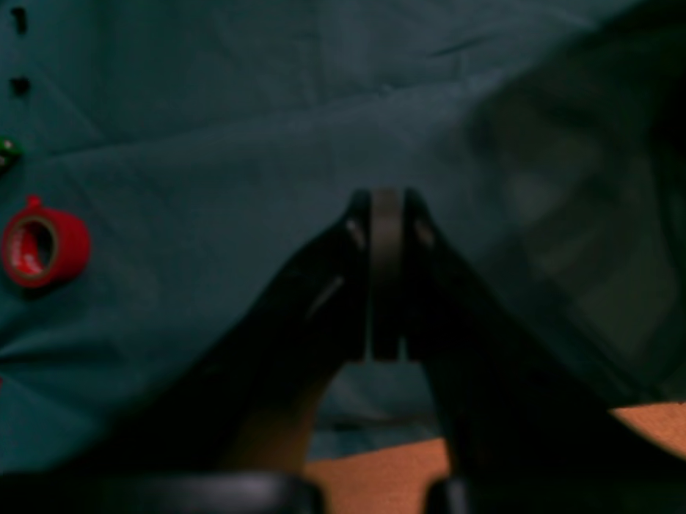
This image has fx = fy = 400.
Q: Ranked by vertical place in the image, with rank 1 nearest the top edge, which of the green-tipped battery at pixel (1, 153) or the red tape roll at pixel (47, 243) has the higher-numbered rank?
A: the red tape roll
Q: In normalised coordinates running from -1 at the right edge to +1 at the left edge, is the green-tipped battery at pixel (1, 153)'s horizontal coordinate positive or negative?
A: positive
